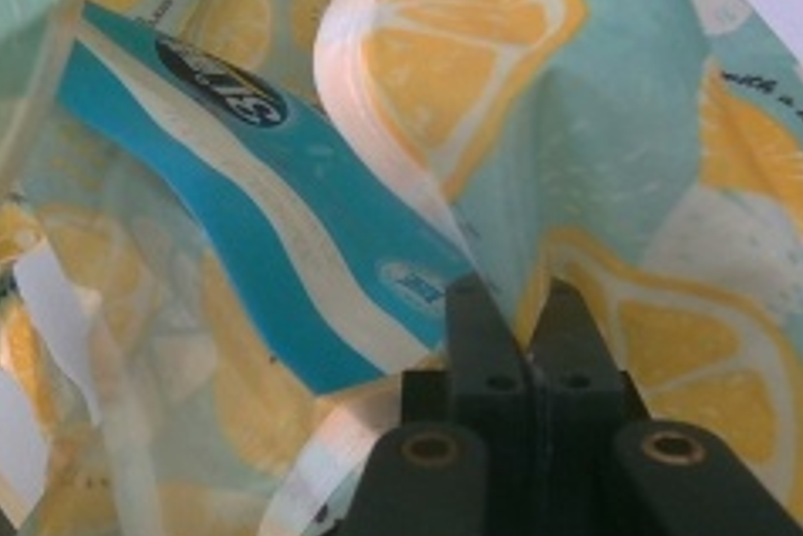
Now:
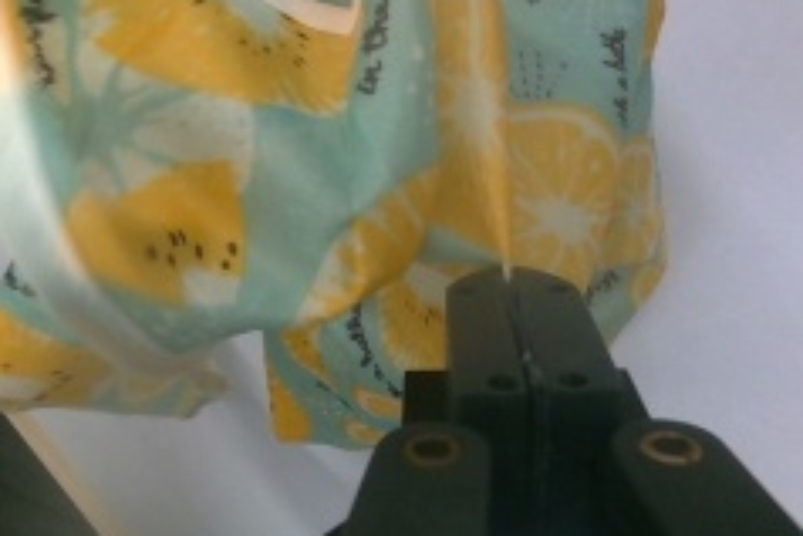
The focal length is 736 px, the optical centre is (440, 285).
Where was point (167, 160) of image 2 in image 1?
out of view
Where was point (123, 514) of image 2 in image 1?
out of view
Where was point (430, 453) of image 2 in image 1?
on the gripper
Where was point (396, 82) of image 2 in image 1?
hidden
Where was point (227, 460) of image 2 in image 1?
out of view
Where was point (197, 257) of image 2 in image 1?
out of view
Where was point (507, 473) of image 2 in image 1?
on the gripper
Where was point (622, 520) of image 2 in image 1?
on the gripper
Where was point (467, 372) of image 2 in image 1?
on the gripper
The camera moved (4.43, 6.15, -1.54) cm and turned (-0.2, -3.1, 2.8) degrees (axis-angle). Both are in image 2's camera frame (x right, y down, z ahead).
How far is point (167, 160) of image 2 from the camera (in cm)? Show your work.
Same point in image 1: out of view, so can't triangulate
Depth: about 10.1 cm
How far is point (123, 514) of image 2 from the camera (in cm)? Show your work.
Same point in image 1: out of view, so can't triangulate
Depth: about 37.2 cm
